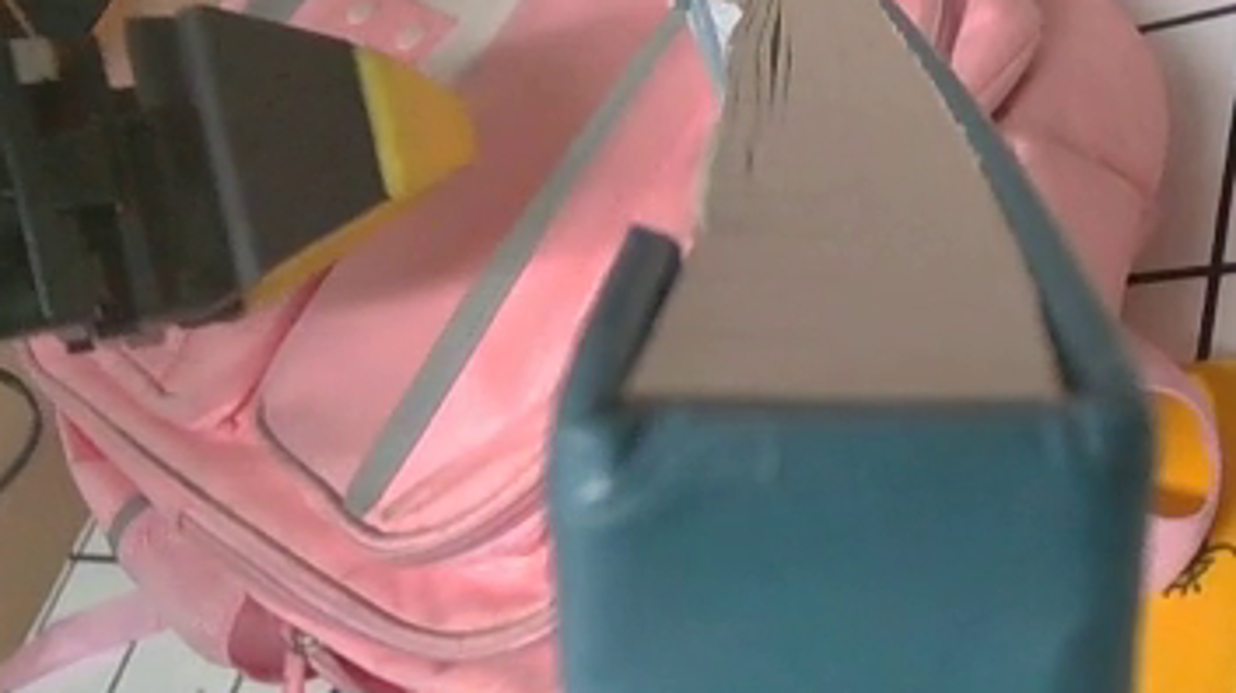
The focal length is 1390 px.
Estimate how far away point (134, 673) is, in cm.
61.9
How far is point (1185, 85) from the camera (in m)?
0.436
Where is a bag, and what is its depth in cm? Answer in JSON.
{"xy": [313, 470], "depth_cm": 39.2}
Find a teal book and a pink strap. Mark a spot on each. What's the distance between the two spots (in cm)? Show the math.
Teal book: pixel (849, 463), depth: about 4.1 cm
Pink strap: pixel (117, 621), depth: about 64.8 cm
Offset across the image: about 35.6 cm
Depth offset = 64.8 - 4.1 = 60.7 cm
Straight-line distance = sqrt(offset across the image^2 + depth offset^2) = sqrt(35.6^2 + 60.7^2) = 70.4 cm
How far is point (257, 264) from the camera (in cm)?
29.1
